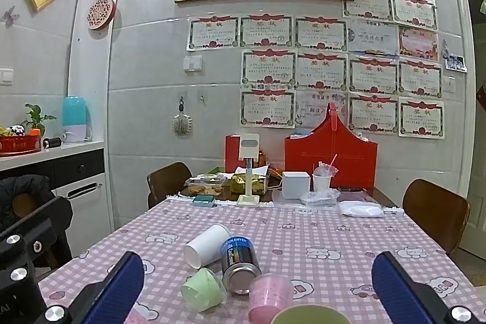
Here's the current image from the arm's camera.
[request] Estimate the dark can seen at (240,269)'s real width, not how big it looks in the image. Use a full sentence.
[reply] To fit around the dark can seen at (240,269), the fingers should spread 0.057m.
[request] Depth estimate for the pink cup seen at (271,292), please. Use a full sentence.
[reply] Looking through the camera, the pink cup seen at (271,292) is about 0.374m away.
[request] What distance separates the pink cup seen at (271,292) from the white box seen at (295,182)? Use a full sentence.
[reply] As the crow flies, the pink cup seen at (271,292) to the white box seen at (295,182) is 0.686m.
